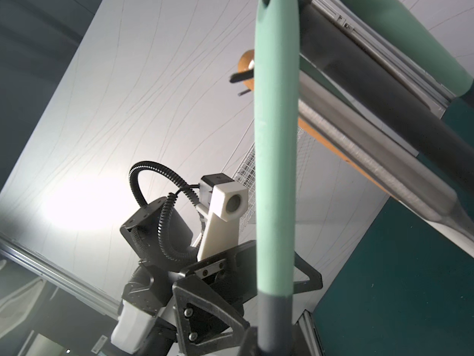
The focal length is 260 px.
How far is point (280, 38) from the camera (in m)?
0.063
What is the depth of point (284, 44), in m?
0.063
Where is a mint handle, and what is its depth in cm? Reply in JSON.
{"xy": [275, 171], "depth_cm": 6.9}
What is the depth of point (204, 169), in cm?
73.2
